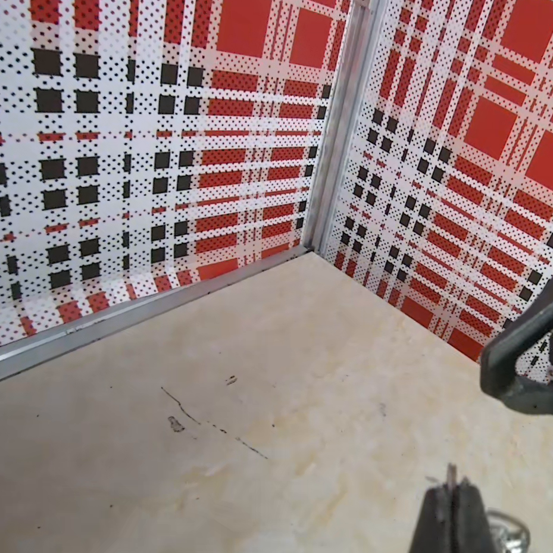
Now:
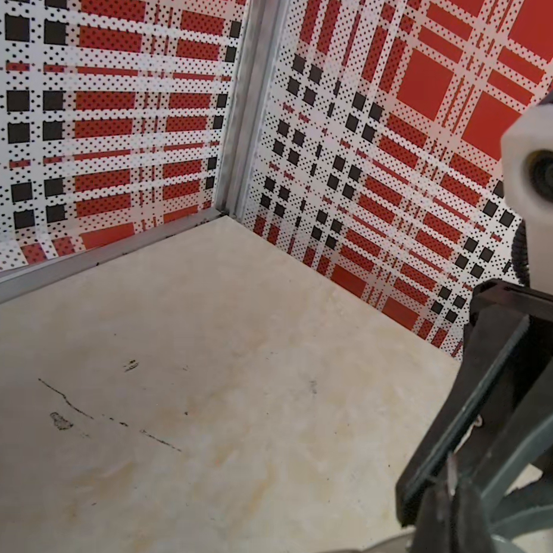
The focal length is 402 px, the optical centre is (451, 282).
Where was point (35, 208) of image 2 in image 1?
[166, 245]
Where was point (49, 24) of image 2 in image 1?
[188, 99]
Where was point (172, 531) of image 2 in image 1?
[258, 531]
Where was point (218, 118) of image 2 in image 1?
[309, 167]
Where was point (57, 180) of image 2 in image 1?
[184, 222]
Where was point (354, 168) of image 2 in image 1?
[424, 207]
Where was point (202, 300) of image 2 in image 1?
[289, 325]
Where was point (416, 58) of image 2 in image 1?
[482, 104]
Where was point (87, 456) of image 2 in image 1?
[194, 456]
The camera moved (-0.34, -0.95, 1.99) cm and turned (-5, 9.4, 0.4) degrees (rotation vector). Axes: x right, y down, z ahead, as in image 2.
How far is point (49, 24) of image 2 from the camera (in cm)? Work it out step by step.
In image 1: (188, 99)
Lens distortion: small, but non-square pixels can throw off triangulation
Estimated depth ≈ 38.9 cm
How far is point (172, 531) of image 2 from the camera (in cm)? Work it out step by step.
In image 1: (258, 531)
Lens distortion: small, but non-square pixels can throw off triangulation
Estimated depth ≈ 34.2 cm
